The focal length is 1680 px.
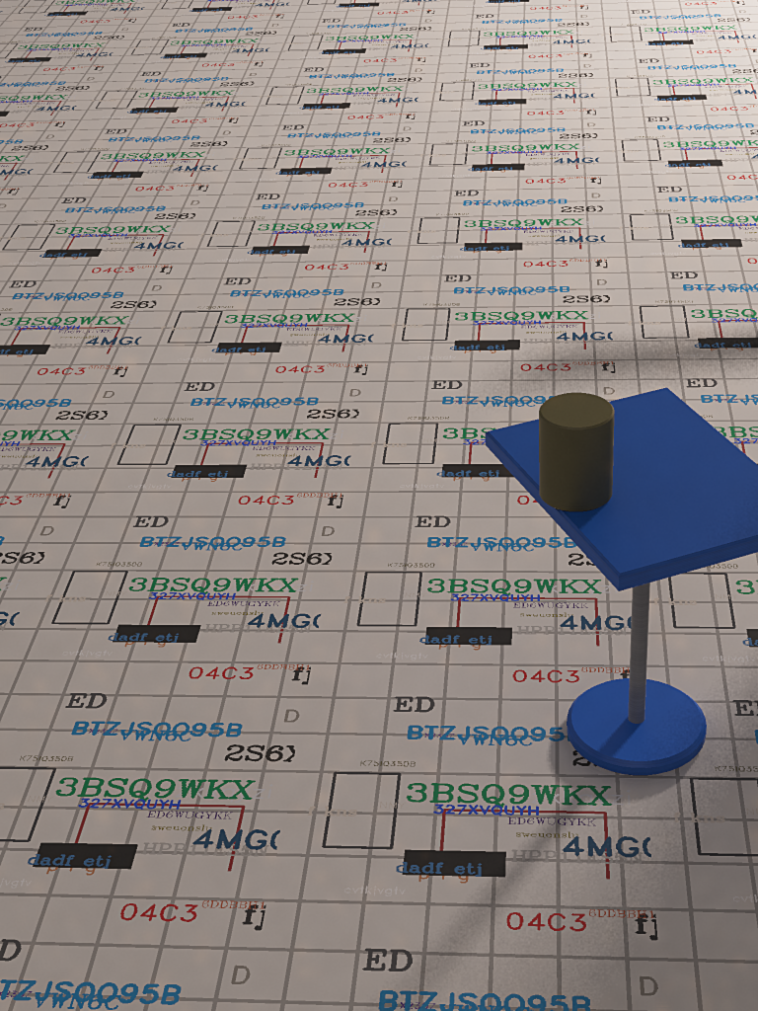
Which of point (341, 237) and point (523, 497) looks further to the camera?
point (341, 237)

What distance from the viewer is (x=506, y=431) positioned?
69.6 cm

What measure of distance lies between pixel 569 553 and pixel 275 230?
1.529 ft

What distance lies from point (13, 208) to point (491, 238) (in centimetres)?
37.3

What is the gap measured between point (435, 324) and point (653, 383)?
15.7cm

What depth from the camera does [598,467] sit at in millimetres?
633

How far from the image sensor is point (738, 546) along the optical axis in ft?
2.035

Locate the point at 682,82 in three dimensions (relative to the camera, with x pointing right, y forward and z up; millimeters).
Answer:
(262, 1451, 364)

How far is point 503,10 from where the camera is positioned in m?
1.659

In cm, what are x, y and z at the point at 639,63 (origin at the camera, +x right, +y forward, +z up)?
(23.2, 149.9, 39.3)

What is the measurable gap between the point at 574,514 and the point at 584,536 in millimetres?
15

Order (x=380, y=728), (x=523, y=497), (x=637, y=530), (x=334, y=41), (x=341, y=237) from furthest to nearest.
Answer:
(x=334, y=41) > (x=341, y=237) > (x=523, y=497) > (x=380, y=728) > (x=637, y=530)

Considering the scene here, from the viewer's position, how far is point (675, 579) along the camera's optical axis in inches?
32.69

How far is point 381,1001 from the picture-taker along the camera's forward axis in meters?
0.616

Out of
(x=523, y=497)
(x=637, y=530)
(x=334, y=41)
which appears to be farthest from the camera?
(x=334, y=41)

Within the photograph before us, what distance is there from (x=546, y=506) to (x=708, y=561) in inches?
2.74

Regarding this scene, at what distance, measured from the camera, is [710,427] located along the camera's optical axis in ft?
2.266

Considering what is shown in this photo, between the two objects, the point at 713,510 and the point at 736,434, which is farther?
the point at 736,434

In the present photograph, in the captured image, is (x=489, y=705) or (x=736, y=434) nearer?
(x=489, y=705)

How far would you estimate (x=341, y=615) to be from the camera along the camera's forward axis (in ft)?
2.688

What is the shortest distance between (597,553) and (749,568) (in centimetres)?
24.0

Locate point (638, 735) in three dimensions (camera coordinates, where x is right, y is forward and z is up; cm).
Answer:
(11.1, 72.1, -9.8)

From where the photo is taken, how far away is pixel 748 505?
0.640 meters
